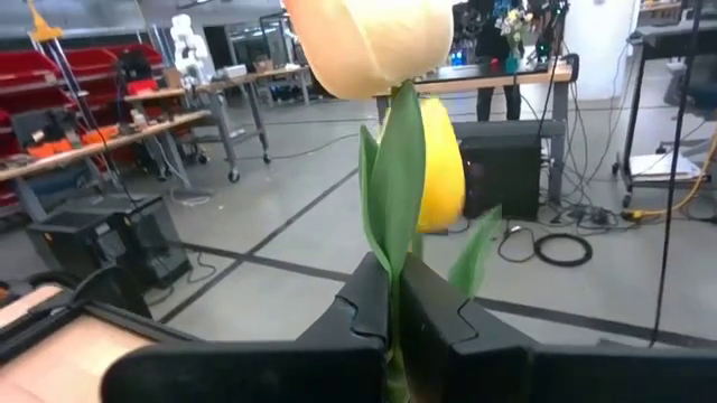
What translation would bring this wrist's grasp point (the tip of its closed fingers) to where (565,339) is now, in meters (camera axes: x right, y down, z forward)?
(0.830, 0.540, 1.360)

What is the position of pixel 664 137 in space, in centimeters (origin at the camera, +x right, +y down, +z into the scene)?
(240.6, -52.2, 282.6)

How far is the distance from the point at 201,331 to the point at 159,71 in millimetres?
3602

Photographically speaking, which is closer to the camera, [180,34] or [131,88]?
[180,34]

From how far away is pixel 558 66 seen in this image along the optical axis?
88.67 inches

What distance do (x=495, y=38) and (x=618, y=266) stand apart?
5.177 ft

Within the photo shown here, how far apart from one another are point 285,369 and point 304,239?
8.076 feet

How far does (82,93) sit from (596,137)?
195.61 inches

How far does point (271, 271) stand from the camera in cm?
216.4

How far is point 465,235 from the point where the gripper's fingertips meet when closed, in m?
2.266

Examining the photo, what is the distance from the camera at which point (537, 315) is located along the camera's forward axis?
160.4cm

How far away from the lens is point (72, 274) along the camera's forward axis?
189.9 centimetres

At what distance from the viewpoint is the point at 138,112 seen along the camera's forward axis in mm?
3020

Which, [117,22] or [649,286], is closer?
[649,286]

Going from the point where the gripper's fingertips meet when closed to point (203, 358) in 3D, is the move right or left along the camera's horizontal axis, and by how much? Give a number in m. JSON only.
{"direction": "left", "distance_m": 0.026}

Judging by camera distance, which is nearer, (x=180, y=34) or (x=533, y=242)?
(x=533, y=242)

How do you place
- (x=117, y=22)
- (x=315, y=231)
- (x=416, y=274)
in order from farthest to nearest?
(x=117, y=22) > (x=315, y=231) > (x=416, y=274)

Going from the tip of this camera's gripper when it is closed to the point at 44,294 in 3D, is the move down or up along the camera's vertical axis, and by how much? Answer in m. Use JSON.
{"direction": "down", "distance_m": 0.151}

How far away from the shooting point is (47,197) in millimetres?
2789

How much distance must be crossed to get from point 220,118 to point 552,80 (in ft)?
9.332

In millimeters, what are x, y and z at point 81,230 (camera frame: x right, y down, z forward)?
(-1395, 134, 1794)

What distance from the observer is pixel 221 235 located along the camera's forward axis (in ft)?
8.731

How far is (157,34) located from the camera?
14.807ft

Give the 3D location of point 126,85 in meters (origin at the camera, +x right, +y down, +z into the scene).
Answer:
(-2.550, -1.284, 3.911)

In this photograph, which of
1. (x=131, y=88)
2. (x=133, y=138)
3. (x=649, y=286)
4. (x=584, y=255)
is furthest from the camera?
(x=131, y=88)

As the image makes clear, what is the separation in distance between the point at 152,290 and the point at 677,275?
2.783 metres

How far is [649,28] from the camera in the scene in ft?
6.897
